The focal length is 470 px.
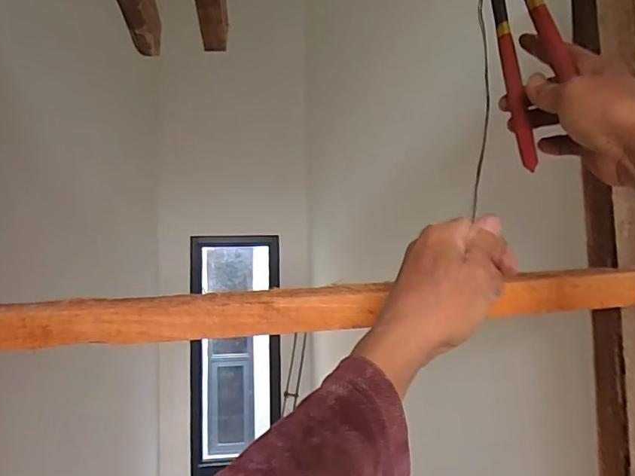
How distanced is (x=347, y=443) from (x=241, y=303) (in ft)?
0.77

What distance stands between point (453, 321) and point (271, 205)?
7.727 ft

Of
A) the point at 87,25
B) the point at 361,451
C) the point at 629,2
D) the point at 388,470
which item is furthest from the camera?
the point at 87,25

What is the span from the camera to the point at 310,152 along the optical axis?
8.462 ft

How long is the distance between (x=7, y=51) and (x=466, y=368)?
1701 mm

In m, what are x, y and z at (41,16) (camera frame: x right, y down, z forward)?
(-0.952, -0.763, 1.584)

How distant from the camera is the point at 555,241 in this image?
2.952 feet

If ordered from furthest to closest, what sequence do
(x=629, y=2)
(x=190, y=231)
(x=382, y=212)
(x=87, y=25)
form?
(x=190, y=231) > (x=87, y=25) > (x=382, y=212) > (x=629, y=2)

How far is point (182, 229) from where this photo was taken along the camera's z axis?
2.48m

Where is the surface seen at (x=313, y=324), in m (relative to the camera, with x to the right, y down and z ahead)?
(-0.004, 0.084, 0.462)

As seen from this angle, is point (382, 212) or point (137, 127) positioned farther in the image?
point (137, 127)

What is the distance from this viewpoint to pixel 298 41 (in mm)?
2526

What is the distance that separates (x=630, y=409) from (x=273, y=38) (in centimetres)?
232.6

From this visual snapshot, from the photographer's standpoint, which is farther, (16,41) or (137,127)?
(137,127)

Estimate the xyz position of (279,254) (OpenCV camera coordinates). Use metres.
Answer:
(-0.211, 0.094, 2.619)

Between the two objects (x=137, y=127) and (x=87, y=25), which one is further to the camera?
(x=137, y=127)

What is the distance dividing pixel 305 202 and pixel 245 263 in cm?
48.7

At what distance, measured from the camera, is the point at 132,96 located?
2.13 m

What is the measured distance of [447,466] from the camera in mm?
1133

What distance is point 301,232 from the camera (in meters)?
2.63

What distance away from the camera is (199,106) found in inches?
93.37

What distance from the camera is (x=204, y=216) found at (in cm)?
253.5

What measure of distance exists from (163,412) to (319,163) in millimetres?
1537
